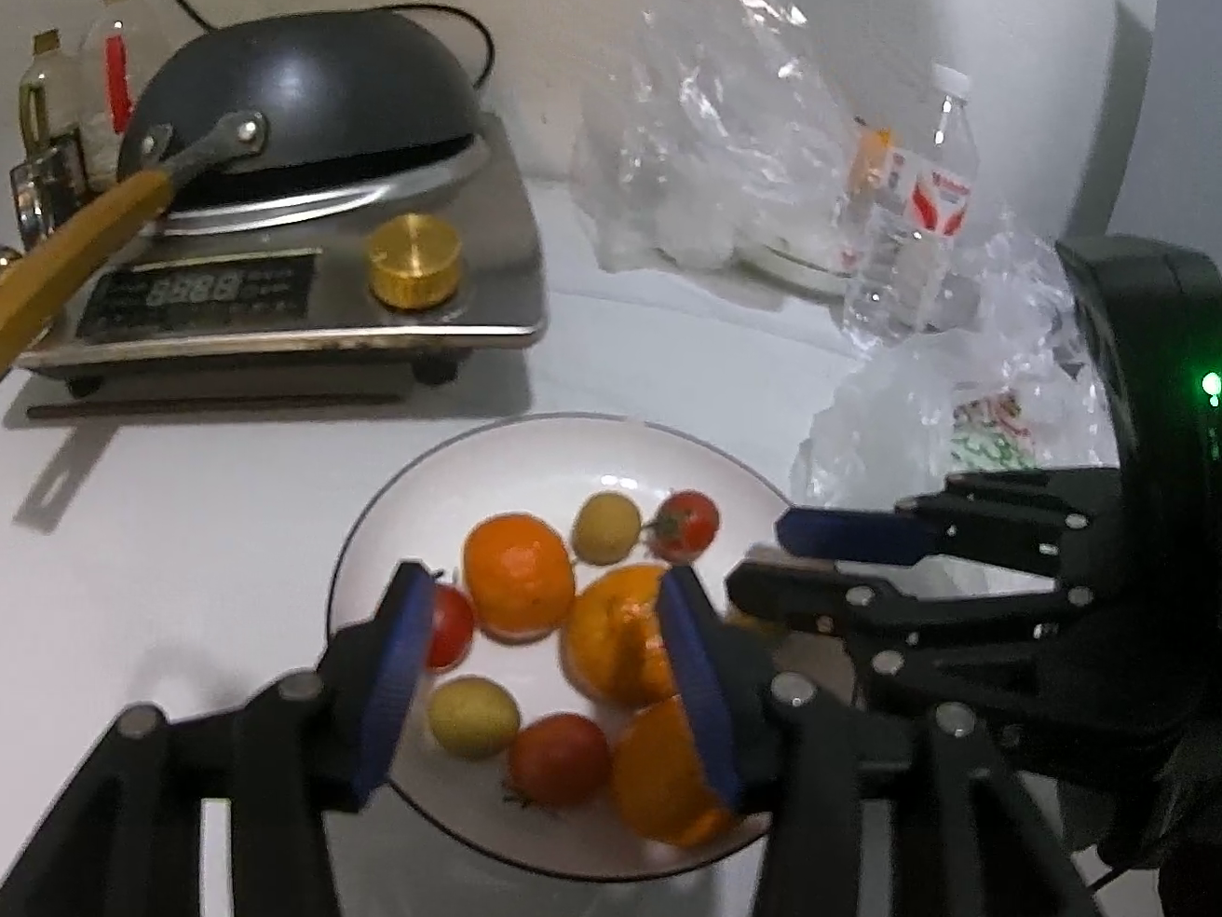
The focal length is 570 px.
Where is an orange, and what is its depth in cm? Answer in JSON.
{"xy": [517, 565], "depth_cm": 16.7}
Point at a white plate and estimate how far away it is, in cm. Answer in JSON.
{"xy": [537, 463], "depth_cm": 23.2}
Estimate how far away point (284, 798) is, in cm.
5.4
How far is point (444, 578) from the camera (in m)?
0.200
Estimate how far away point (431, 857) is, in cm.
13.4
